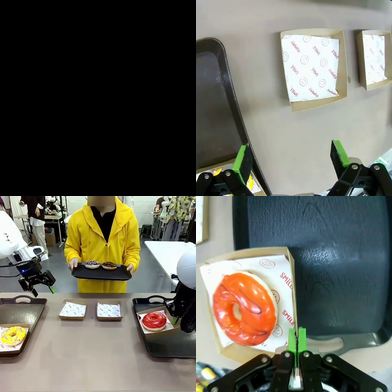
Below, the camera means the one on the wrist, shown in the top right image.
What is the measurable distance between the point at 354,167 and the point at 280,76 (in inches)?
8.55

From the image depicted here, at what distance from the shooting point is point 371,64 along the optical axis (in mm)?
352

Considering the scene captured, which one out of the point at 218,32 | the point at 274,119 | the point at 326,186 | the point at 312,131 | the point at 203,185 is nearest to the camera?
the point at 203,185

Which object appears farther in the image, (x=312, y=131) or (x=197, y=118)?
(x=312, y=131)

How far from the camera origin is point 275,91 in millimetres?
278

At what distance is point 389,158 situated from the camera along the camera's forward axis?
65.9cm

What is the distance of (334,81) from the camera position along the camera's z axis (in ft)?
1.046

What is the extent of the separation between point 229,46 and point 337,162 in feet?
0.780

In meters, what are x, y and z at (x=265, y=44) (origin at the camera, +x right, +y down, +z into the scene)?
(-0.051, -0.096, 0.252)

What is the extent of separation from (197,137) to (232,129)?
0.074 metres

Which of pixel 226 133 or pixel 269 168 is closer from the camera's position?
pixel 226 133

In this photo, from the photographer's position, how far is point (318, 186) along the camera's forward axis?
0.397 m

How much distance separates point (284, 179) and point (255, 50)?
31.0cm

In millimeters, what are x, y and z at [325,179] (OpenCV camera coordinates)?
(97, 246, 397)

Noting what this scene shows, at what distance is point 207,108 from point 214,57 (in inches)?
3.64

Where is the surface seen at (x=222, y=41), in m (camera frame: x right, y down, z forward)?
(-0.123, -0.099, 0.223)

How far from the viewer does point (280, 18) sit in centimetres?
24.9

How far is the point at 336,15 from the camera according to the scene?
0.287m

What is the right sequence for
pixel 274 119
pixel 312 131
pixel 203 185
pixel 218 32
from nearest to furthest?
pixel 203 185, pixel 218 32, pixel 274 119, pixel 312 131

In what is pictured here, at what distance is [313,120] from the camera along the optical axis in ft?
1.067

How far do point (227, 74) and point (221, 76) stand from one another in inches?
1.02

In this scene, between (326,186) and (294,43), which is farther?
(326,186)

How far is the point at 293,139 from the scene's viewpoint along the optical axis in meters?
0.319
